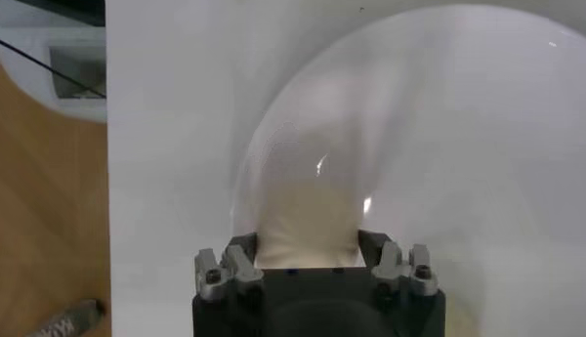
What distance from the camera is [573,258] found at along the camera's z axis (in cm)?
23.8

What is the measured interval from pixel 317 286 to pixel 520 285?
19.3cm

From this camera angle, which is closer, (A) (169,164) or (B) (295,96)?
(B) (295,96)

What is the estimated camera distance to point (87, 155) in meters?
1.066

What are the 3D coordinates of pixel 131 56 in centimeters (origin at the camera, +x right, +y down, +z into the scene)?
(-13.1, -9.1, 26.4)

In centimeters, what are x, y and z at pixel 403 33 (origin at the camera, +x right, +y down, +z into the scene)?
(7.8, -9.4, 22.3)

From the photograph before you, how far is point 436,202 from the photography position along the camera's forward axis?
24.7 cm

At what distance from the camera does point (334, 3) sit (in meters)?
0.249

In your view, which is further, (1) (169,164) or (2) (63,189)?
(2) (63,189)

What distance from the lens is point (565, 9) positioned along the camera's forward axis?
0.774 ft

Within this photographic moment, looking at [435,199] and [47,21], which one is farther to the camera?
[47,21]

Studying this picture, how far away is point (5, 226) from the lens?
1.104m

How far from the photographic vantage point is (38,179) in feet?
3.561

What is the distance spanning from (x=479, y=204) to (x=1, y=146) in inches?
55.27

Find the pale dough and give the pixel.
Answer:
(309,230)

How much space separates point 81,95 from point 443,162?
0.919 meters

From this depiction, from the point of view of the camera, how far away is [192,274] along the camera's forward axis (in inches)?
10.53

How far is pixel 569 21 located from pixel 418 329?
26.0 cm
